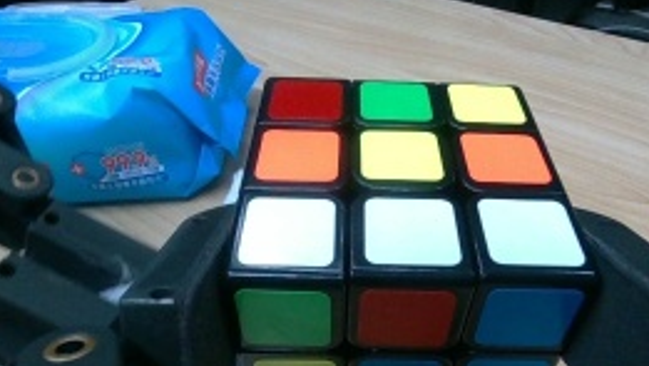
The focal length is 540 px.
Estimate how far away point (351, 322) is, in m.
0.080
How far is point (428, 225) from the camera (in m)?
0.077
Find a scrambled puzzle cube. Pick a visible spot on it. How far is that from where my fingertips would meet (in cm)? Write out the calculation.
Where the fingertips would meet: pixel (384, 262), depth ~ 11.2 cm
Scrambled puzzle cube: pixel (401, 260), depth ~ 7.3 cm
Ahead = object depth - fingertip depth = 7.3 - 11.2 = -3.9 cm
Right of the fingertips ~ -0.1 cm
Down from the fingertips ~ -0.3 cm
Straight-line distance = sqrt(ahead**2 + right**2 + down**2) = sqrt((-3.9)**2 + (-0.1)**2 + (-0.3)**2) = 3.9 cm
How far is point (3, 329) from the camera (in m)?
0.095
